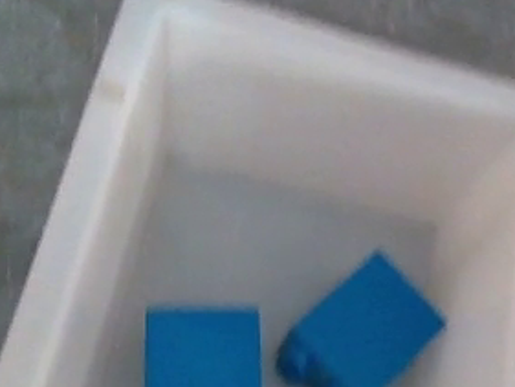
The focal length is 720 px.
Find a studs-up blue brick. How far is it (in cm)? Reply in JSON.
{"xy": [367, 331], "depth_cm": 21.4}
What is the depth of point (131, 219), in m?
0.204
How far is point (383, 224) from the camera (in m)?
0.259
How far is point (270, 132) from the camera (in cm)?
22.2
